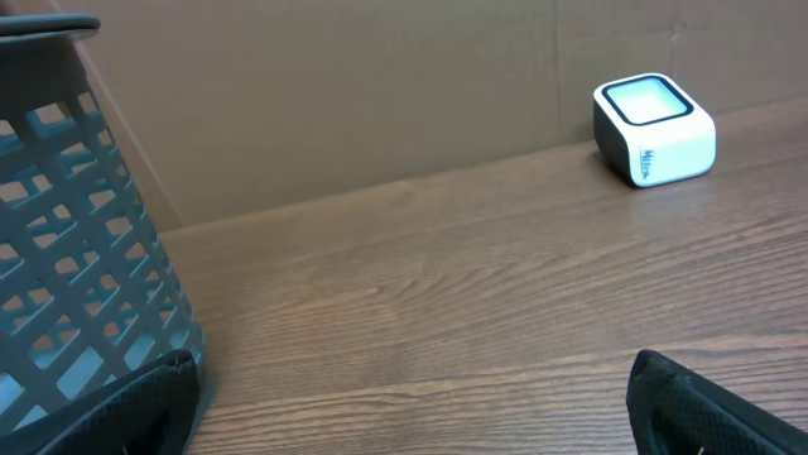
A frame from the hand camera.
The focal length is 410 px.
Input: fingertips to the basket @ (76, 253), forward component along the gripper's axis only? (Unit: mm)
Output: 125 millimeters
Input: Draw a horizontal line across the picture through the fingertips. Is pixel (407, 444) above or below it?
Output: below
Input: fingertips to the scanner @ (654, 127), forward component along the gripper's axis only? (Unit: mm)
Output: 355 millimeters
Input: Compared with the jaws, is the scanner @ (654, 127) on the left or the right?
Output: right
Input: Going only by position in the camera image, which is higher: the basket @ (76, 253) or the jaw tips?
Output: the basket @ (76, 253)
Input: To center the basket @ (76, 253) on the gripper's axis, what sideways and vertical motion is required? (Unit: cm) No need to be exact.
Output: 18 centimeters left, 4 centimeters down
